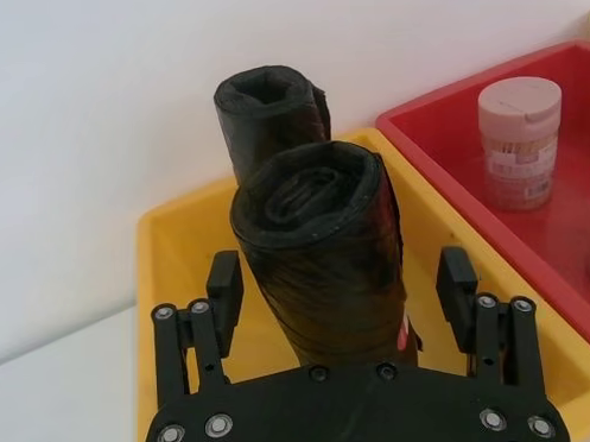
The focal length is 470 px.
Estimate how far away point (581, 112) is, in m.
0.38
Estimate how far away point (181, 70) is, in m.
0.28
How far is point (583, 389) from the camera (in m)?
0.17
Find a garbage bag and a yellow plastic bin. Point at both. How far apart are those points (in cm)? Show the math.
Garbage bag: at (316, 216), depth: about 12.6 cm
Yellow plastic bin: at (183, 232), depth: about 31.9 cm
Offset in the image plane: about 9.5 cm
Depth offset = 31.9 - 12.6 = 19.3 cm
Total distance = sqrt(offset in the image plane^2 + depth offset^2) = sqrt(9.5^2 + 19.3^2) = 21.5 cm
